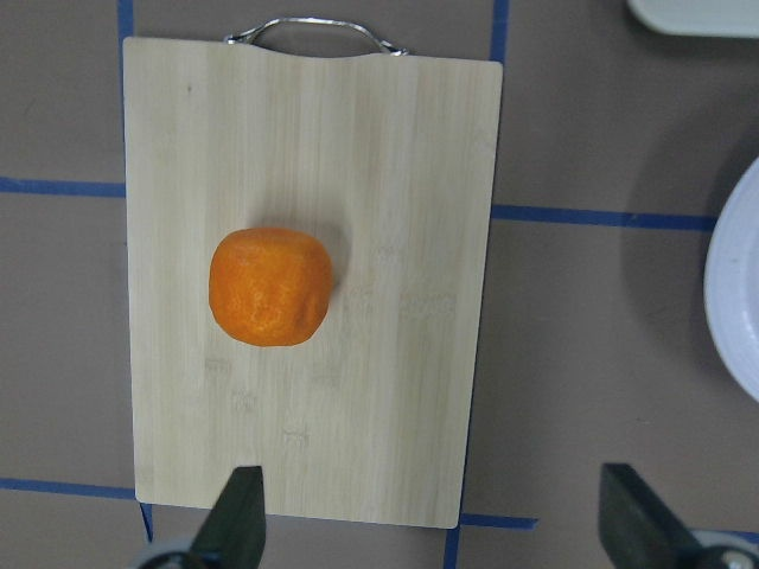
Input: Robot, is the orange located at (270, 288) under 400 millimetres from your finger tips? Yes or no?
Output: yes
